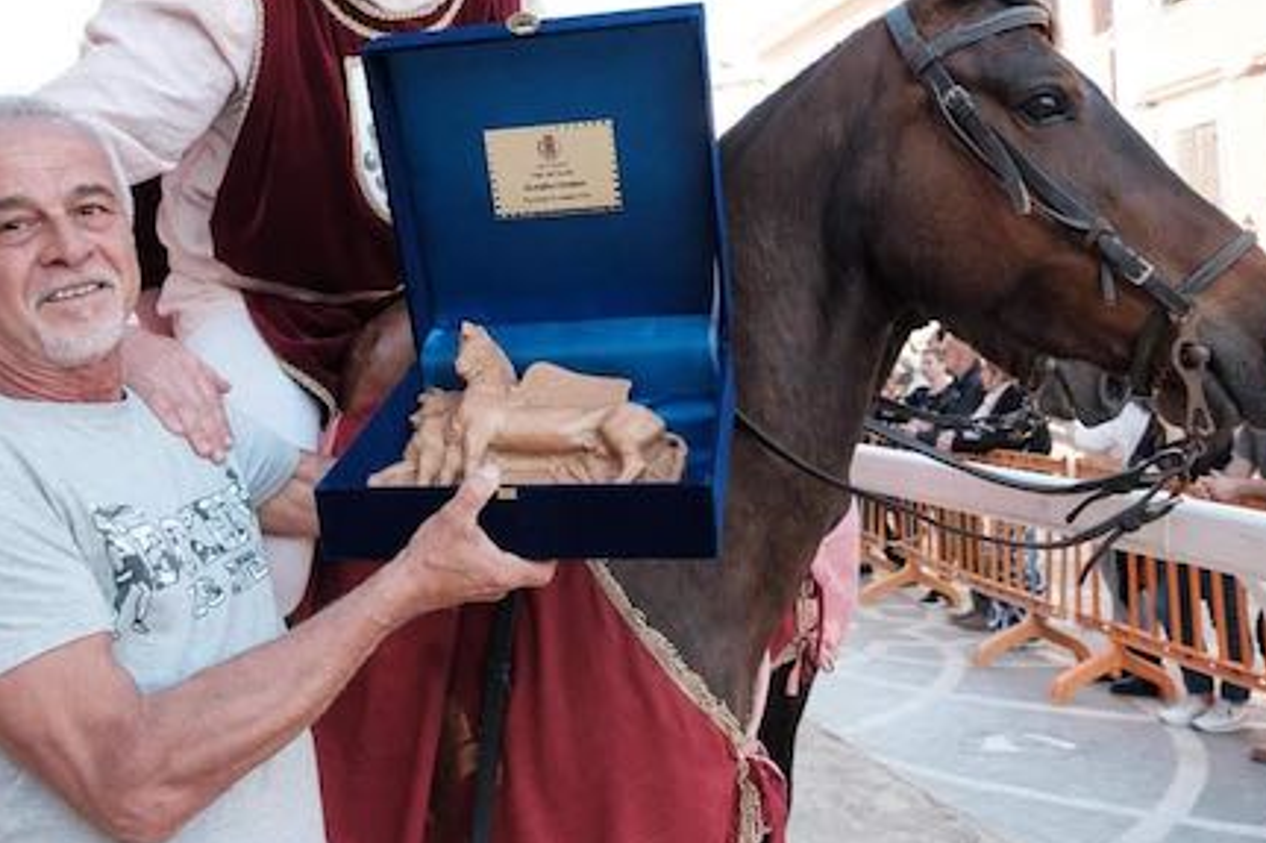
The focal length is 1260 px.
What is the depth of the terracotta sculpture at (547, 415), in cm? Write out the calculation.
Edge pixels: (371, 477), (682, 472)
Real size ≈ 36.2 cm
Apparent size = √((682 − 371)² + (477 − 472)²) = 311 px
Distance = focal length × real size / apparent size = 1260 × 36.2 / 311 = 146.7 cm
